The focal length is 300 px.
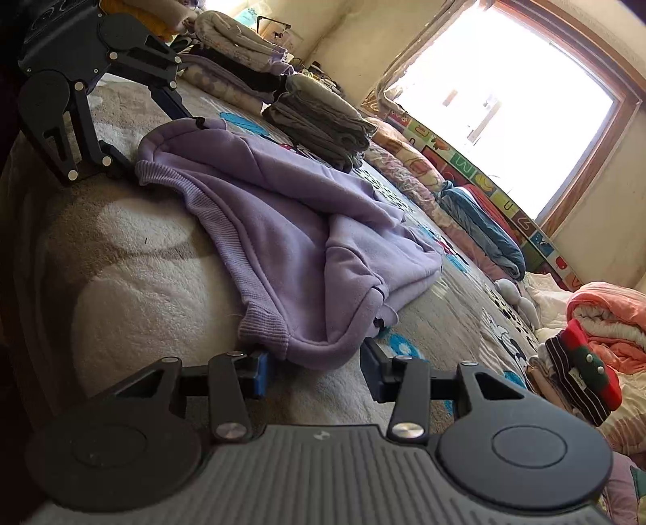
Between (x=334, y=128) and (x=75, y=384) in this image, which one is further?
(x=334, y=128)

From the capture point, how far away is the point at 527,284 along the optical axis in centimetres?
115.8

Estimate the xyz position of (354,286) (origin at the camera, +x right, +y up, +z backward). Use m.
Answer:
(0.017, -0.007, -0.147)

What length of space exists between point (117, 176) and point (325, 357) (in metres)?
0.172

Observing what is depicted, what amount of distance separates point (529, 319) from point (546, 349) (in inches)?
25.95

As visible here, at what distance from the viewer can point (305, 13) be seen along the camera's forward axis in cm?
161.4

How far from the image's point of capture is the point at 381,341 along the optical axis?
187mm

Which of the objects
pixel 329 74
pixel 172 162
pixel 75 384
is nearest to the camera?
pixel 75 384

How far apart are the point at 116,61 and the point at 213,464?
0.787ft

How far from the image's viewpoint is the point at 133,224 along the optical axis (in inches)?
5.72

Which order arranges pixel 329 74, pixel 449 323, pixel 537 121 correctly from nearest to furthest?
pixel 449 323
pixel 537 121
pixel 329 74

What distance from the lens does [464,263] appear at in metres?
0.835

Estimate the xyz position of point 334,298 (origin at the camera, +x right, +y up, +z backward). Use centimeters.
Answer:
(0.7, -1.3, -14.7)

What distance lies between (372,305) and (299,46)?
248.2cm

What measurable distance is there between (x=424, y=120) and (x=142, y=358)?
2043mm

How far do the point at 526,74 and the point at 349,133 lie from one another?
1.800m

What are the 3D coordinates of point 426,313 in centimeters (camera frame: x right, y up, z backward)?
(10.9, -4.2, -29.1)

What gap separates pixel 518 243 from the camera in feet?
4.836

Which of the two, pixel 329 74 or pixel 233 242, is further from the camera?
pixel 329 74

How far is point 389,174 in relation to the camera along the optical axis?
1.339 m

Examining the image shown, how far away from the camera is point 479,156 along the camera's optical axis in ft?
5.288

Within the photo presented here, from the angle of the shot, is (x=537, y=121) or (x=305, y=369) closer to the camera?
(x=305, y=369)

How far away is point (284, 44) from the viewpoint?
175.7 centimetres
